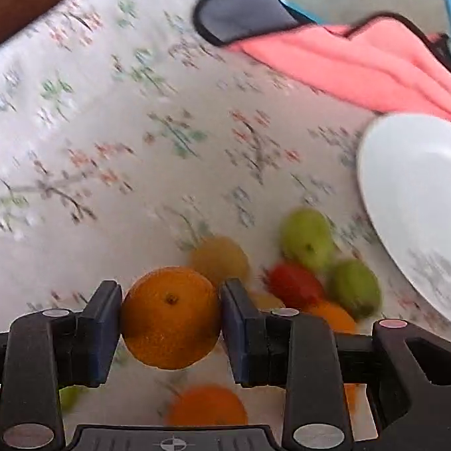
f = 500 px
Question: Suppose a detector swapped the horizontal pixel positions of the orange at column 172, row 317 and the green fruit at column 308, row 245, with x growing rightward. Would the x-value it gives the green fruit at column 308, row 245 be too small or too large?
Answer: too small

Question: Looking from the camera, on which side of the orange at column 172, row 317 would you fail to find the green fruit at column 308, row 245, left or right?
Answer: left

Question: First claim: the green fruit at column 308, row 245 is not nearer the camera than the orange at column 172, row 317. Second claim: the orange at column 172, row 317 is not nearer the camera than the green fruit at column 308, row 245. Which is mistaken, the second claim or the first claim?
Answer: the second claim

